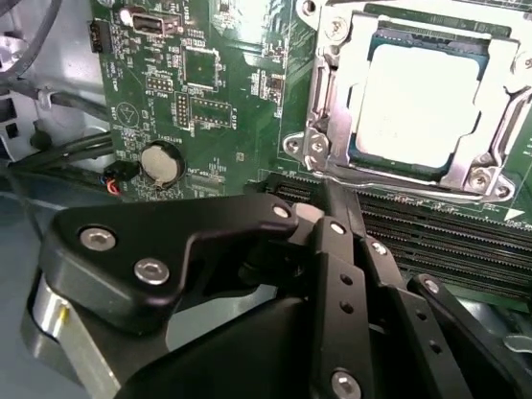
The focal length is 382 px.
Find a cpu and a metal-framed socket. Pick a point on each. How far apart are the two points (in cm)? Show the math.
Cpu: at (417, 97), depth ≈ 14.4 cm
Metal-framed socket: at (326, 144), depth ≈ 16.3 cm
Gap in the image plane ≈ 3.6 cm
Depth gap = 16.3 − 14.4 = 1.9 cm
Total distance = √(gap in the image plane² + depth gap²) = √(3.6² + 1.9²) = 4.1 cm
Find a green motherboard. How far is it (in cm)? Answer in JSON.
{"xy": [220, 58], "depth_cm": 16.1}
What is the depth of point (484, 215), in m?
0.17
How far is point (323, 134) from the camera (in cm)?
16.2
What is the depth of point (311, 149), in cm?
16.7
